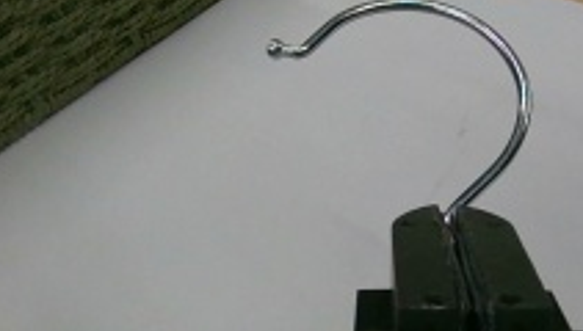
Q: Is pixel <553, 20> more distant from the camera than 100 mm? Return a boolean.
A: True
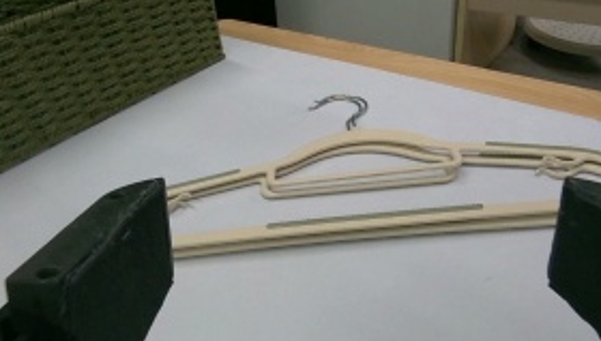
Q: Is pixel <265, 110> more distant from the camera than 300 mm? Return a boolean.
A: True
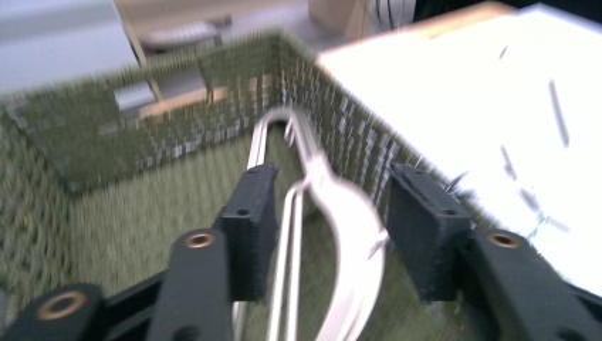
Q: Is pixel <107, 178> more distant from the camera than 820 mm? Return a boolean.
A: False
